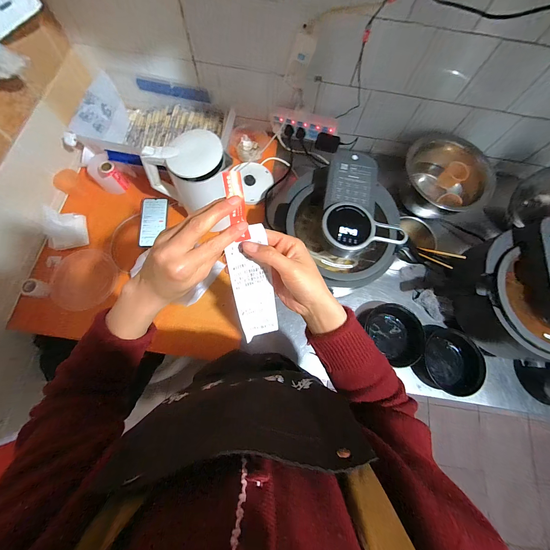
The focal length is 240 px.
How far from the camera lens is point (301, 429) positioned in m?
0.264

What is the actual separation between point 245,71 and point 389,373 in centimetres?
86.1

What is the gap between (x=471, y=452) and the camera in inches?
52.16

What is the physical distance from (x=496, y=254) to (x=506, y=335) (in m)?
0.205

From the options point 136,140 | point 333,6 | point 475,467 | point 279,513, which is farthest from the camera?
point 475,467

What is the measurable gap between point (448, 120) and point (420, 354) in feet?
2.408

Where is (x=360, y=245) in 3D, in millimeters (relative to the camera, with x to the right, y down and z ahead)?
(188, -64, 523)

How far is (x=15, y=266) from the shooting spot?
2.098ft

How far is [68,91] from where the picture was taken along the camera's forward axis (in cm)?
71.0

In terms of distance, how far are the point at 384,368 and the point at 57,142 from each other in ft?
3.305

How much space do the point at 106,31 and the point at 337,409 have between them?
1105mm

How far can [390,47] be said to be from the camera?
593 mm

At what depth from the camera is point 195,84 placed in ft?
2.480

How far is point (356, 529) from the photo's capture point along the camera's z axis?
0.176 meters

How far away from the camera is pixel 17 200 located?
0.611 m

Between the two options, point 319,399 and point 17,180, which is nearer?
point 319,399

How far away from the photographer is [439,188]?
838 millimetres

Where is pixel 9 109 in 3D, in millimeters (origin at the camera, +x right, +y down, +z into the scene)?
(-629, -393, 569)

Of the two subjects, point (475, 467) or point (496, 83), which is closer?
point (496, 83)

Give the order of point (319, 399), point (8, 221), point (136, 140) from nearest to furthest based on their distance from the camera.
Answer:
1. point (319, 399)
2. point (8, 221)
3. point (136, 140)

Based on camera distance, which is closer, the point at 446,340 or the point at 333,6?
the point at 333,6

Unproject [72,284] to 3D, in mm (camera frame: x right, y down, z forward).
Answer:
(-583, 29, 689)

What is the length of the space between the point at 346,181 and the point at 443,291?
453 mm
